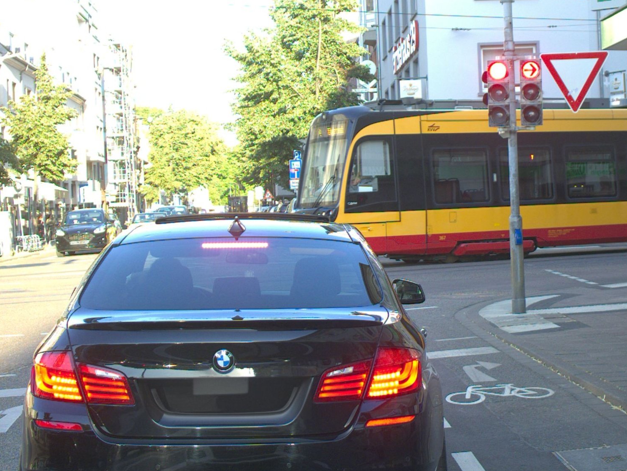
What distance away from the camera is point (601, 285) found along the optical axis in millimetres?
22599

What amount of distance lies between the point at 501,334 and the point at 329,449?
10.5 meters

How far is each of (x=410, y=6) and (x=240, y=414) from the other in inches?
2098

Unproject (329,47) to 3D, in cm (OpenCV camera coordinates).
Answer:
(54, -652, 5058)

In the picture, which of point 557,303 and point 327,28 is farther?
point 327,28

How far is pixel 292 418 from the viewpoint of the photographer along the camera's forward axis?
5.60m

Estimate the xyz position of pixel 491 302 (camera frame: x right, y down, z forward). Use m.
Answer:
(2.53, 0.95, 20.49)

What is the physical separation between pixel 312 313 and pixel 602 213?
27.5 m

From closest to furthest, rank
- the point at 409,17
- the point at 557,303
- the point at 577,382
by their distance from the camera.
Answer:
the point at 577,382, the point at 557,303, the point at 409,17

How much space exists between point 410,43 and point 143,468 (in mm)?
53103

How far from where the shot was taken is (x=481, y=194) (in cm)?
3115

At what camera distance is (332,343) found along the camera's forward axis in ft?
18.5

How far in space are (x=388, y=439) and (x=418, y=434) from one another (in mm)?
156

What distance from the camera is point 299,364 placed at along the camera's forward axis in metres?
5.64

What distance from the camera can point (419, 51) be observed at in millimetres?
52620

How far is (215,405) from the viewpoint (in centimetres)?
568

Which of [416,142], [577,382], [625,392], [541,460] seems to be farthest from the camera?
[416,142]

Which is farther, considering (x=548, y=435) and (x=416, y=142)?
(x=416, y=142)

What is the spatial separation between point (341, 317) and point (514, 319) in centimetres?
1160

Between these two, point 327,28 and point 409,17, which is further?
point 409,17

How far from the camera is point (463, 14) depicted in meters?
46.7

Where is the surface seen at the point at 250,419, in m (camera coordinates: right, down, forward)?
(-0.24, 0.70, 5.57)

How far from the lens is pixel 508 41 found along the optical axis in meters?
46.7
